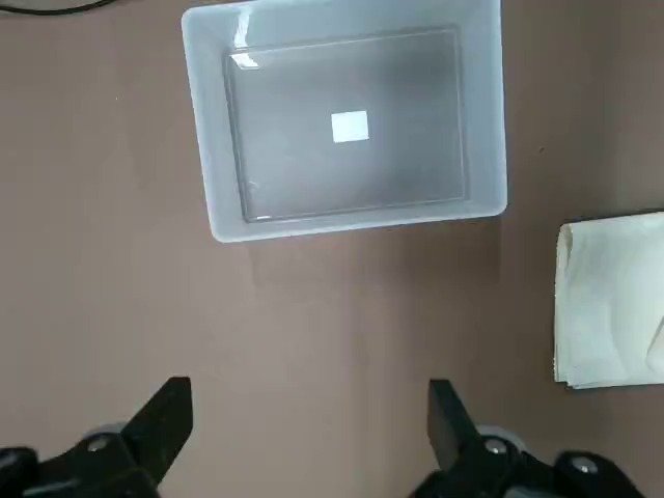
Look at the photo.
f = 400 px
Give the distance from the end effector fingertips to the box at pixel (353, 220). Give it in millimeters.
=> 330
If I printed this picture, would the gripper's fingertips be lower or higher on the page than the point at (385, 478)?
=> higher
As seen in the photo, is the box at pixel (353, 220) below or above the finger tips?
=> above
